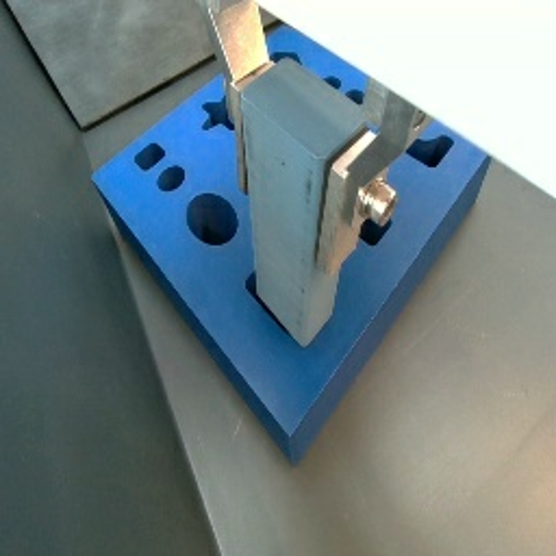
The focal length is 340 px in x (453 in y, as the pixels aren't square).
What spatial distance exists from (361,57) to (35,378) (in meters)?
0.158

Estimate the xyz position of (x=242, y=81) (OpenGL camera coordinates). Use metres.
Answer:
(-0.011, 0.057, -0.129)

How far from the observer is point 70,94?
0.389 m

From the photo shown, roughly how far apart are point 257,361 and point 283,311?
0.091ft

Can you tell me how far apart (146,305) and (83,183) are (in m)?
0.123

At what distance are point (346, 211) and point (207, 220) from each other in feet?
0.567

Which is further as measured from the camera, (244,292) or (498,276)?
(498,276)

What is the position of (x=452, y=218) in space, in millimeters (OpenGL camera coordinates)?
(131, 34, -243)

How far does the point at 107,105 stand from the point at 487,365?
0.433m

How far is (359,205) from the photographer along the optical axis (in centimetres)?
11.6

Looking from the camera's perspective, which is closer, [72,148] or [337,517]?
[337,517]

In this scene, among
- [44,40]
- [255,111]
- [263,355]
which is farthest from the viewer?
[44,40]

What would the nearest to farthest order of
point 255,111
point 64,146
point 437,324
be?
point 255,111, point 437,324, point 64,146

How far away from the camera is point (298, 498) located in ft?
0.659

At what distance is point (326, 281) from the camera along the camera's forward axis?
0.159m

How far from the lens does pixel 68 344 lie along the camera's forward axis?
0.585 feet

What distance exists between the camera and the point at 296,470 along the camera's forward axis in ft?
0.683

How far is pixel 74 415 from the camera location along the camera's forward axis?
0.510 feet

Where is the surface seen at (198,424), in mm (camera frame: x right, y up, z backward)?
(-49, -72, -227)

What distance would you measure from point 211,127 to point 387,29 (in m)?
0.250

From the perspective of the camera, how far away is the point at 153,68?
41.6 cm

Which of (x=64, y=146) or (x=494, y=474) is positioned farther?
(x=64, y=146)

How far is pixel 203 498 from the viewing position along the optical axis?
20.6 cm
